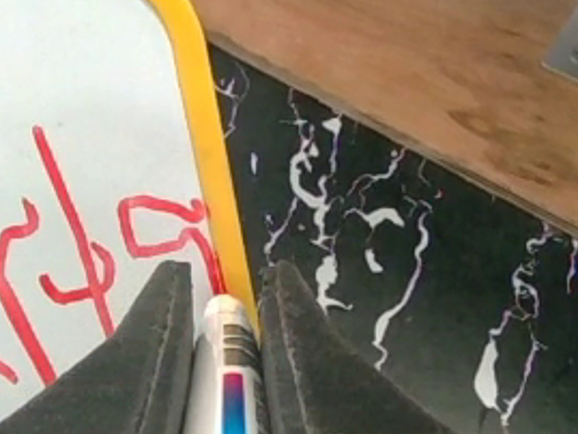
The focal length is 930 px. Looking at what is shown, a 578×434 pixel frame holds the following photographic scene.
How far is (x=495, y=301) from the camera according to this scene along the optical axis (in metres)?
0.38

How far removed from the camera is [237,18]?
0.43m

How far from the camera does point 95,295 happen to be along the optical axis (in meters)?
0.18

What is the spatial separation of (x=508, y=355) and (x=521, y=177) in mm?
73

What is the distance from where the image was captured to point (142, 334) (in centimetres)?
11.0

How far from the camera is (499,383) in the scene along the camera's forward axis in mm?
364

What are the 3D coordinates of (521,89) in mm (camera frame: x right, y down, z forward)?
(99, -56, 405)

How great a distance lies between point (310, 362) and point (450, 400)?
0.892ft

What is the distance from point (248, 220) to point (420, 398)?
10.3cm

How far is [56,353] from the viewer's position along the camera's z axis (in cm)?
18.4

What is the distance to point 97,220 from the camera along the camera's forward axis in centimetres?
17.0

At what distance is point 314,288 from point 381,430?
0.990 ft

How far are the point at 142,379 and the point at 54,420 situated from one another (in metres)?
0.01

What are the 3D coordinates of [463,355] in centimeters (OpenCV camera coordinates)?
(6.7, 5.3, 37.0)

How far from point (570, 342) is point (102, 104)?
26.1cm

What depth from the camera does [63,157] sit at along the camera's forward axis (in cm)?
16.4

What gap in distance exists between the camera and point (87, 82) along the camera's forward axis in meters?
0.16

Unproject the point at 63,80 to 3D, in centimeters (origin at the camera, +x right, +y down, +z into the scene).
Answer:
(-3.9, -2.3, 15.7)
